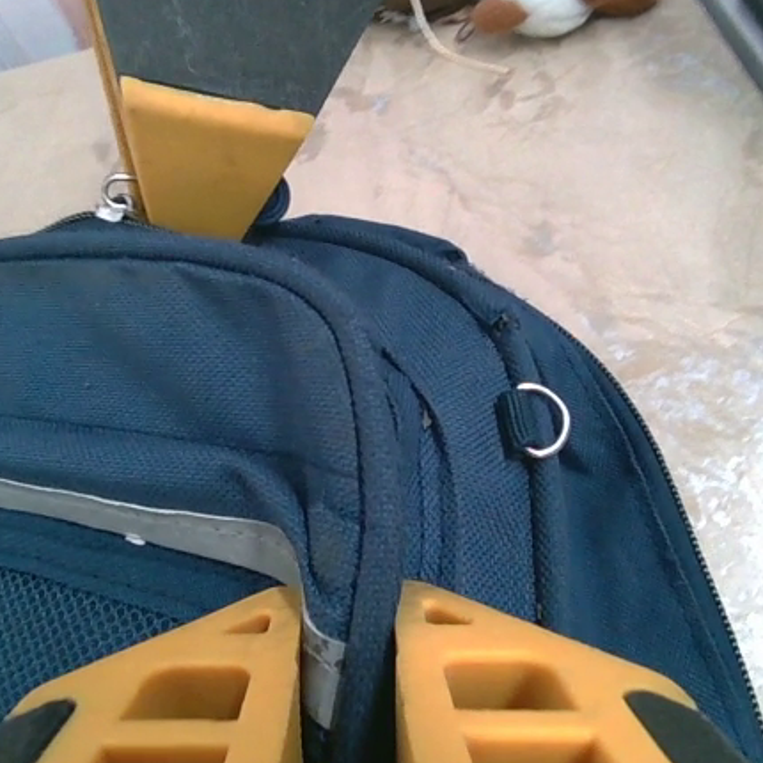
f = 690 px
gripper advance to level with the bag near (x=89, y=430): 4.2 cm
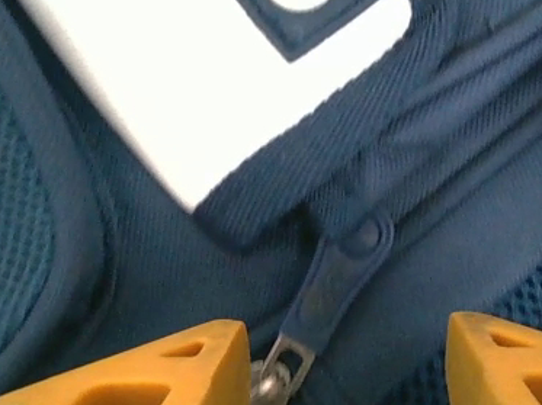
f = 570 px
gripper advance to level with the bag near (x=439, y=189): 2.8 cm
